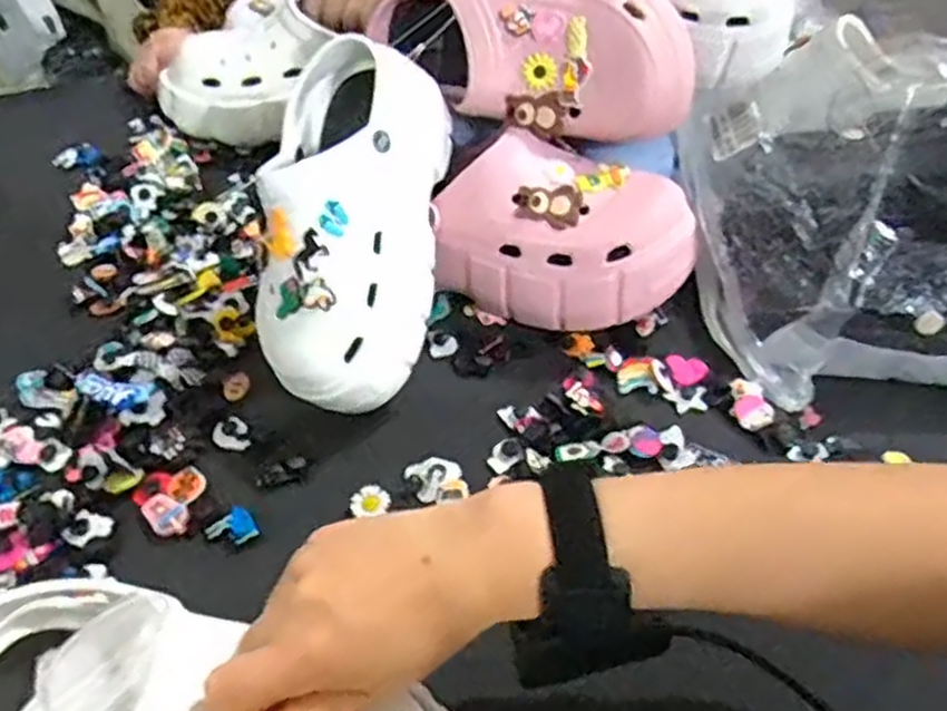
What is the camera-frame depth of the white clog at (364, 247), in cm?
52.4
